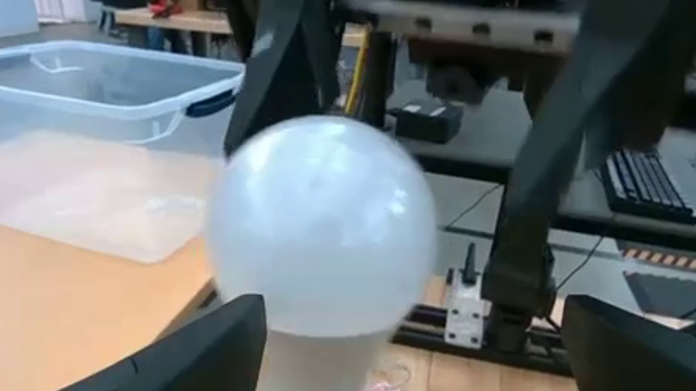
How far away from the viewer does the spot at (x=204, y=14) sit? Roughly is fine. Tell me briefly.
The range from the camera to the spot at (x=204, y=14) is 246 centimetres.

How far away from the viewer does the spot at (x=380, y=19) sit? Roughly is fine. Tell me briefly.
The range from the camera to the spot at (x=380, y=19) is 22 centimetres.

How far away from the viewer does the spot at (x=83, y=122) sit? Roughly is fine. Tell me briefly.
The range from the camera to the spot at (x=83, y=122) is 69 centimetres.

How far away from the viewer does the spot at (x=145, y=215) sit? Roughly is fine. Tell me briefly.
The range from the camera to the spot at (x=145, y=215) is 76 centimetres.

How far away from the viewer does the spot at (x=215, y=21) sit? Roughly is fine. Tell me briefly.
The range from the camera to the spot at (x=215, y=21) is 233 centimetres.

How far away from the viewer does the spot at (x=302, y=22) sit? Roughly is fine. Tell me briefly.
The range from the camera to the spot at (x=302, y=22) is 20 centimetres.

